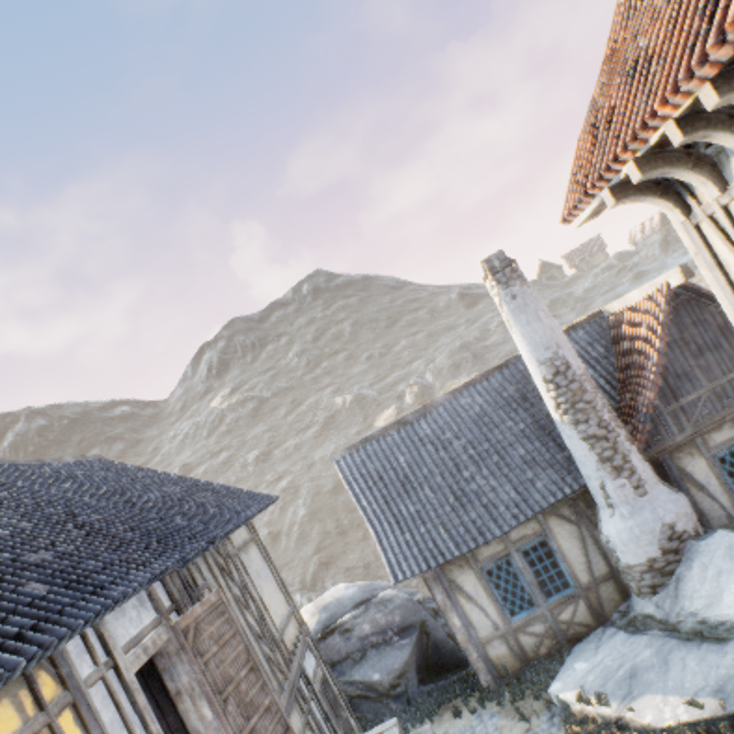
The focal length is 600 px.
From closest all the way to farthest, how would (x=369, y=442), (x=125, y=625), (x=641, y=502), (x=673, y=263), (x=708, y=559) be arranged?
(x=125, y=625) → (x=708, y=559) → (x=641, y=502) → (x=369, y=442) → (x=673, y=263)

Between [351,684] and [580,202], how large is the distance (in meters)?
12.2

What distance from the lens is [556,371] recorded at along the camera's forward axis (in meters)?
12.1

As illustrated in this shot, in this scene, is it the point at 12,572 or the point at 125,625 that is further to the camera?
the point at 125,625

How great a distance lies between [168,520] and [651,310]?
34.3 ft

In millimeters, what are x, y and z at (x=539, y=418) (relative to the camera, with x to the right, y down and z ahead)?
(3908, 1263, 14010)

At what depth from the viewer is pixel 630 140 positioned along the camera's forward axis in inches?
178

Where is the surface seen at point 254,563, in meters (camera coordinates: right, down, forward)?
(-2.31, 4.02, 11.61)

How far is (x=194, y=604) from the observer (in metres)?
7.68

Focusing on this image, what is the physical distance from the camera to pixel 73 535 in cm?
642

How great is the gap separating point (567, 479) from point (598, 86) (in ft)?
28.1

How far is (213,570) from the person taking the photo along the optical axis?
29.7 ft

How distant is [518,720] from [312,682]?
3.97 m

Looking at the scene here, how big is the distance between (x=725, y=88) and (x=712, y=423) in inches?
406

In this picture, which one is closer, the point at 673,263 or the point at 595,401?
the point at 595,401

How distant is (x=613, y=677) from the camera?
10.2 m

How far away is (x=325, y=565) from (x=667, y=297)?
114ft

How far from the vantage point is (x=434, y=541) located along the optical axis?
12650mm

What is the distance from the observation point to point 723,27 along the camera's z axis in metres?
3.31

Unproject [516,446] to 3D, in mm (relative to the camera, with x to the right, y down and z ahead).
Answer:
(3357, 1879, 13744)

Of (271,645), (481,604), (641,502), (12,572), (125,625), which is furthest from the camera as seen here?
(481,604)

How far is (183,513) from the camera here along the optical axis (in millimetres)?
9472

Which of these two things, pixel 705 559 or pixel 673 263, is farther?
pixel 673 263
